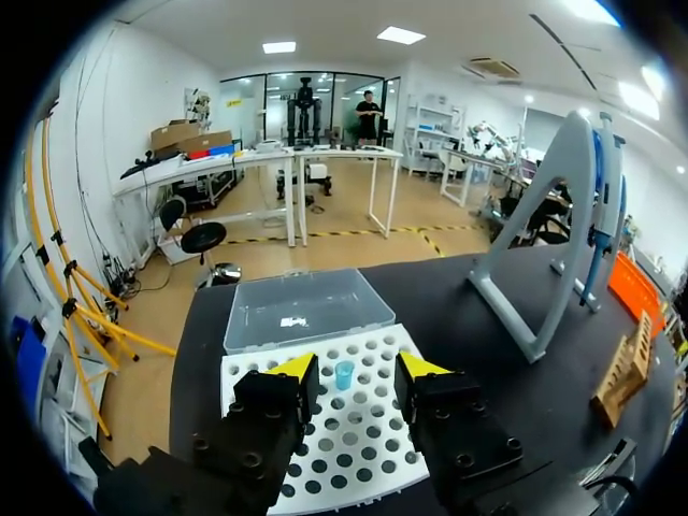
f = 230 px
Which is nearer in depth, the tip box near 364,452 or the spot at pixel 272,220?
tip box near 364,452

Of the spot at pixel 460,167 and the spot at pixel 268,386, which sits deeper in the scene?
spot at pixel 460,167

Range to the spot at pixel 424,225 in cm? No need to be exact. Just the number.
228

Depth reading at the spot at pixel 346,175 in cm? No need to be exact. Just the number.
362

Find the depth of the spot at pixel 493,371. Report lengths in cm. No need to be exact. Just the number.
19

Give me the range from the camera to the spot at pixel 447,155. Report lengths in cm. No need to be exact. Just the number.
291

